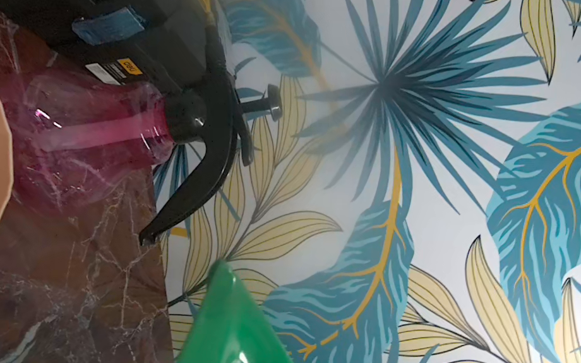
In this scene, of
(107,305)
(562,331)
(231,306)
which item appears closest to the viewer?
(231,306)

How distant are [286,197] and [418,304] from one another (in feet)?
0.97

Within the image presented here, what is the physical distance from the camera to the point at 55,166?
1.453 ft

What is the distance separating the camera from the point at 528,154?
76.5 cm

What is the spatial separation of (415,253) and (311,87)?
1.147 feet

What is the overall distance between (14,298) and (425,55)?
737mm

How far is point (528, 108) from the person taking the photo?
0.77 meters

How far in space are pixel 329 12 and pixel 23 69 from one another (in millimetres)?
563

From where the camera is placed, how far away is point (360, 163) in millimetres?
805

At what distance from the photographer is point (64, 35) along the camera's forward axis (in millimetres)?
510

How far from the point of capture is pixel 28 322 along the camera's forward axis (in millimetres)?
442

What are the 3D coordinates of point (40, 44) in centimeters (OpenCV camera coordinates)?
(-32.1, -16.5, 52.3)

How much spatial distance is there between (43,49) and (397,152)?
0.59 metres

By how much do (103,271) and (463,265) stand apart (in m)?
0.59

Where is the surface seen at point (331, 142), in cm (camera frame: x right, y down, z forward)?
(7.6, -7.2, 81.6)

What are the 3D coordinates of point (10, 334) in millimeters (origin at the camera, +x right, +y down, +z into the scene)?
(-282, 143, 419)

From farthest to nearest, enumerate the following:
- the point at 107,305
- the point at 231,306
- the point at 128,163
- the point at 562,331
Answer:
the point at 562,331
the point at 107,305
the point at 128,163
the point at 231,306

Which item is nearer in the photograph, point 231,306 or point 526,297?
point 231,306

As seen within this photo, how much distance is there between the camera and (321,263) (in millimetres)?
803

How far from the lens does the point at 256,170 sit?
32.80 inches

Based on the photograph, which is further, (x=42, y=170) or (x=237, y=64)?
(x=237, y=64)

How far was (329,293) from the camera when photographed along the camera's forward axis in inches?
31.39

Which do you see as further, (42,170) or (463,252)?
(463,252)
